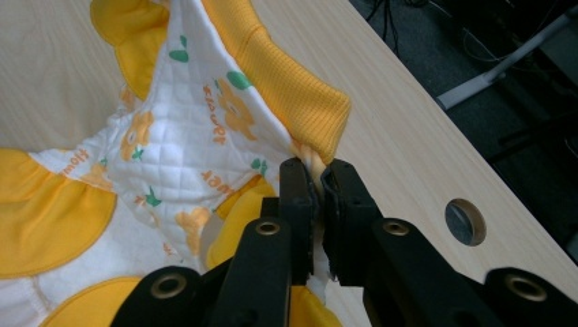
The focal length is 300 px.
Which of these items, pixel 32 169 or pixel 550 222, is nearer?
pixel 32 169

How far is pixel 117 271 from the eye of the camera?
8.16 inches

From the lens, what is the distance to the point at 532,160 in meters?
1.299

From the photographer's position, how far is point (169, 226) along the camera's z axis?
141mm

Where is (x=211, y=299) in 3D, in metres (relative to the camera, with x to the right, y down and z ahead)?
(-0.016, 0.029, 0.063)

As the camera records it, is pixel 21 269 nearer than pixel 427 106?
Yes

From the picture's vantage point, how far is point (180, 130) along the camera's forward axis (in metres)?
0.141

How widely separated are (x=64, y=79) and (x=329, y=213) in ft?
0.924

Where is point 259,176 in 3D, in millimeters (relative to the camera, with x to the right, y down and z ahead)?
(-12, 6, 126)

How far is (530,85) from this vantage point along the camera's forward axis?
4.984ft

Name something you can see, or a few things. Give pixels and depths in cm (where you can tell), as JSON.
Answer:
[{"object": "garment", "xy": [169, 157], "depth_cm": 13.7}, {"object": "ribbed band", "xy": [293, 87]}]

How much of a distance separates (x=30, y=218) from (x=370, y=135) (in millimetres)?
296

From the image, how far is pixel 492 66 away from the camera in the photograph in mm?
1504

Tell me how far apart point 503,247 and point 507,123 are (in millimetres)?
1342

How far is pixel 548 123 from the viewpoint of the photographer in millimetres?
985

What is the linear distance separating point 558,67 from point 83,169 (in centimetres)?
201.2

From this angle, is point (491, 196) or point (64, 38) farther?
point (491, 196)

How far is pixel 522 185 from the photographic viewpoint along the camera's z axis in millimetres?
1223
